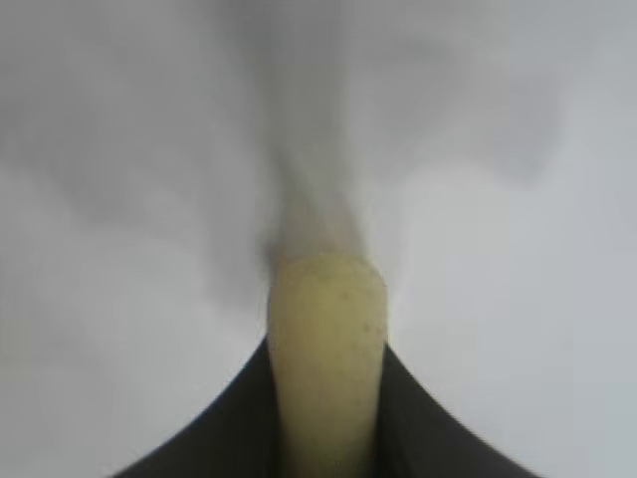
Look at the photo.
Input: Which sits in front relative to the camera, pixel (385,26) or pixel (265,258)?
Output: pixel (385,26)
Input: Give me the depth of pixel (547,52). [cm]
Output: 11.2
Input: How far is pixel (570,80) located from pixel (385,26), in cm?
Output: 4.3
Input: Which of pixel (570,80) and pixel (379,372) is at the front, depth-wise?
Output: pixel (379,372)
Input: Give me the depth of pixel (551,219). [cm]
Output: 13.3
Input: For this image, determine the depth of pixel (89,159). [cm]
Output: 13.4
Input: I'm wondering how far pixel (265,258) is from pixel (89,159). [cm]
Output: 5.3
